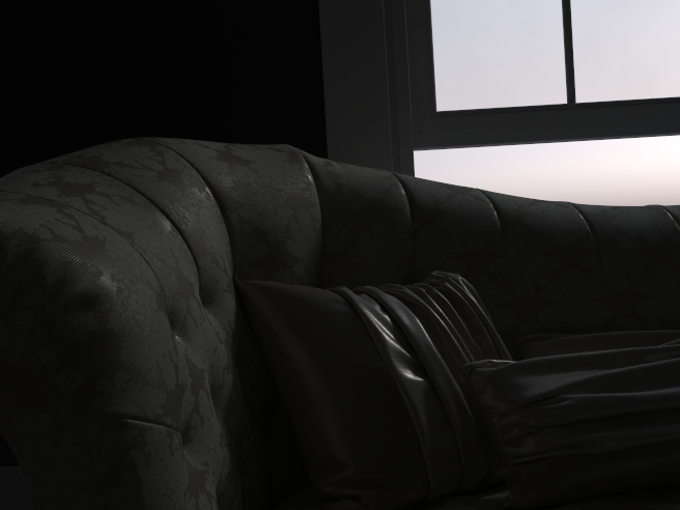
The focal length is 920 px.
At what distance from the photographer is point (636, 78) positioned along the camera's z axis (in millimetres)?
2652

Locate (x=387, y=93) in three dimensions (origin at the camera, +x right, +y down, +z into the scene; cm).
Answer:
(13, -45, 256)

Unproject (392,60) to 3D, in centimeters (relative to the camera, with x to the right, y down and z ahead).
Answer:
(15, -55, 261)

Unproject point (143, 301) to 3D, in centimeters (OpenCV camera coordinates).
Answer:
(-25, 6, 116)

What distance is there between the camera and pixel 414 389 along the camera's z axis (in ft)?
5.05

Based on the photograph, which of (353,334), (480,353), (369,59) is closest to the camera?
(353,334)

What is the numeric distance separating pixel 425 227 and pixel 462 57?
0.86m

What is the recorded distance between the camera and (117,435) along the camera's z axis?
1038 millimetres

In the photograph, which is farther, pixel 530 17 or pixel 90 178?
pixel 530 17

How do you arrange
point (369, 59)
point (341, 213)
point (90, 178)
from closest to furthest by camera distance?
1. point (90, 178)
2. point (341, 213)
3. point (369, 59)

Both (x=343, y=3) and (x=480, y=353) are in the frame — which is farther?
(x=343, y=3)

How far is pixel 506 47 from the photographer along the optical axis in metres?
2.66

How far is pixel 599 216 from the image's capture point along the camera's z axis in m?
2.09

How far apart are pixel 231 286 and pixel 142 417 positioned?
578 millimetres

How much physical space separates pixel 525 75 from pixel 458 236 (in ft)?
2.86

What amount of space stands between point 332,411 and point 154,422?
49 centimetres

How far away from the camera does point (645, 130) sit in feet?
8.60

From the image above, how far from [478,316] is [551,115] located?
1.05m

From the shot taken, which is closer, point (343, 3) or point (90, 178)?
point (90, 178)

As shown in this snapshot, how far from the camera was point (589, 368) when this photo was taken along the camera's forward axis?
1.58 m

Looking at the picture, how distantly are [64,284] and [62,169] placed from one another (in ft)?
1.45

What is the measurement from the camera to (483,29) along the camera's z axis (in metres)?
2.66

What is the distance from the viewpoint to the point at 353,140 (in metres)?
2.56
